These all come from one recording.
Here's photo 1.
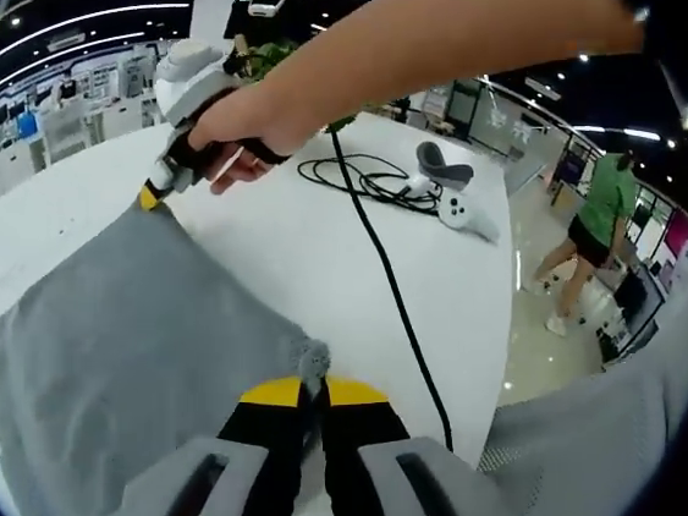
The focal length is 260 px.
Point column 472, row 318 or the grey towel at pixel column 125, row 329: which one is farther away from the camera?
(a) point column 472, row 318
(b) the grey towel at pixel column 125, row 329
(a)
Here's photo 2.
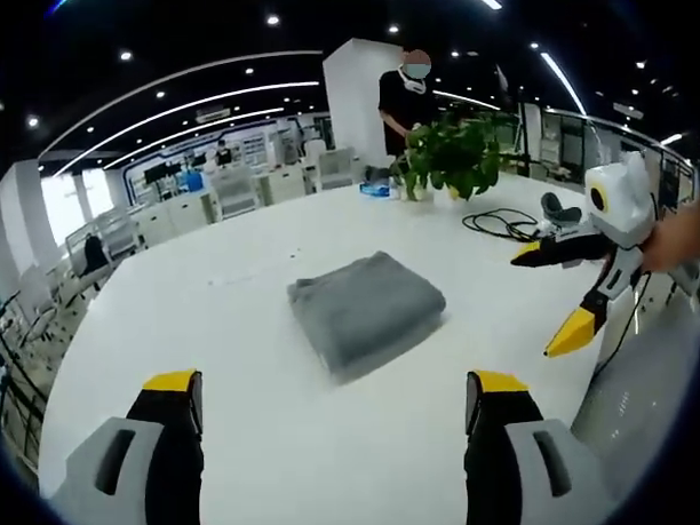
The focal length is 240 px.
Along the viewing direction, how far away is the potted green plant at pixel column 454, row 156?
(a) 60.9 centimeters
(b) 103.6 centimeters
(a)
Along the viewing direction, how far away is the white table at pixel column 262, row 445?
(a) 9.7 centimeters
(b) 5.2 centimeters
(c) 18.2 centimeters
(c)
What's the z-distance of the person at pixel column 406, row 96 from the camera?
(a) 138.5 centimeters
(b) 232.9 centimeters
(a)
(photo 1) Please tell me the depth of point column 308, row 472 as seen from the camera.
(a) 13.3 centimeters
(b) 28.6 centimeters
(a)
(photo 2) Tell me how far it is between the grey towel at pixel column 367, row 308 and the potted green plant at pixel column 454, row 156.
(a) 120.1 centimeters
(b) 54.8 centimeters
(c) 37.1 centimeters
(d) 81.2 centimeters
(b)
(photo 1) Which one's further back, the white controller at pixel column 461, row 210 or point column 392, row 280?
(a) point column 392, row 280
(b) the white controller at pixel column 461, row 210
(b)
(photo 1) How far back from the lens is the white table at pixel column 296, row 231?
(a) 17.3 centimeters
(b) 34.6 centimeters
(b)
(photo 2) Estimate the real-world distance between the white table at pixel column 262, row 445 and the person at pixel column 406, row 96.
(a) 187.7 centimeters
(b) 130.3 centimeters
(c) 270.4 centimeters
(a)
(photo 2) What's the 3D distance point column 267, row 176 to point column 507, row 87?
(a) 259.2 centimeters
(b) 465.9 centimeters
(a)
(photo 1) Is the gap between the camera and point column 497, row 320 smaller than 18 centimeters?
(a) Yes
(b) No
(b)
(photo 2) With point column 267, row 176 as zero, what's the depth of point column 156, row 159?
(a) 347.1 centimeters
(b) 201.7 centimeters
(b)
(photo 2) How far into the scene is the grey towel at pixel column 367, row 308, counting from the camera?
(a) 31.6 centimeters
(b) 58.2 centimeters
(a)
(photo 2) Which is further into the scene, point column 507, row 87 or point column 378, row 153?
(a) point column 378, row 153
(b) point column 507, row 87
(a)
